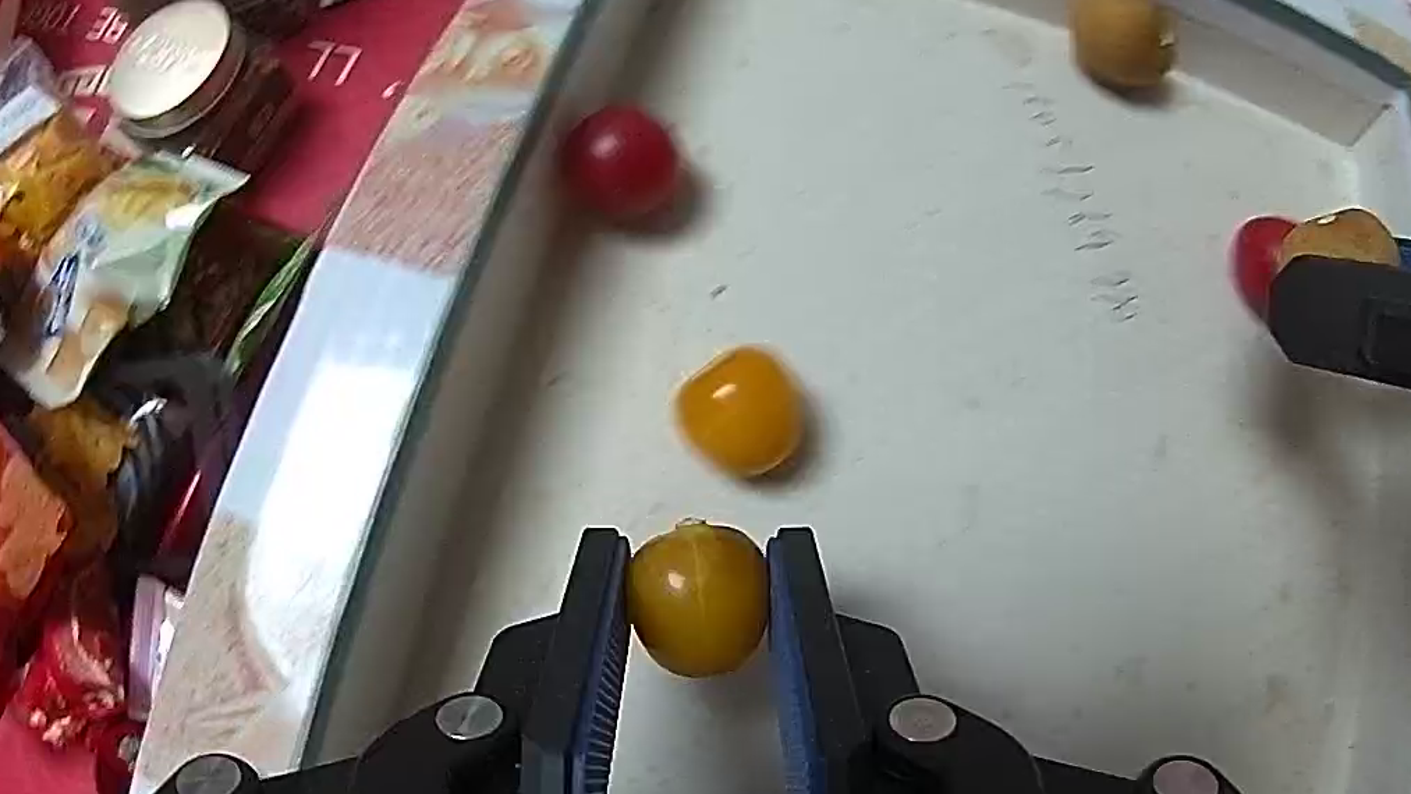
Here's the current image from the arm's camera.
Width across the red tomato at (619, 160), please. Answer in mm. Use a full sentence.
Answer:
The physical width of the red tomato at (619, 160) comes out to 23 mm.
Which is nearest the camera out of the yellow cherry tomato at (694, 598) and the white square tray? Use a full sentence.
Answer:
Of the yellow cherry tomato at (694, 598) and the white square tray, the shallower in depth is the yellow cherry tomato.
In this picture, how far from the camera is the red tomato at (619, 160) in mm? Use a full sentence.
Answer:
The distance from the camera to the red tomato at (619, 160) is 160 mm.
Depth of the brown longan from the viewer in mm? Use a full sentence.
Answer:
The depth of the brown longan is 125 mm.
